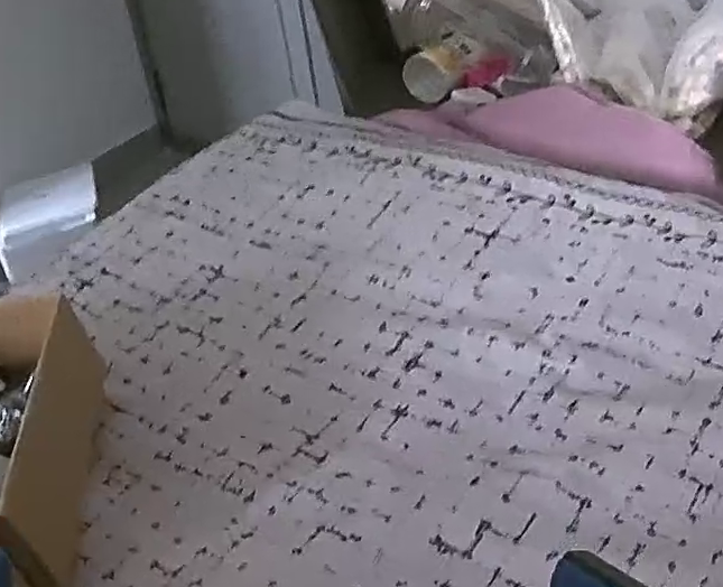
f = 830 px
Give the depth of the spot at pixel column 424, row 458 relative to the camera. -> around 49.2 cm
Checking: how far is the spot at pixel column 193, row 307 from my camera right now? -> around 65.4 cm
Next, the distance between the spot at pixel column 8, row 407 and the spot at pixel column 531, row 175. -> around 47.1 cm
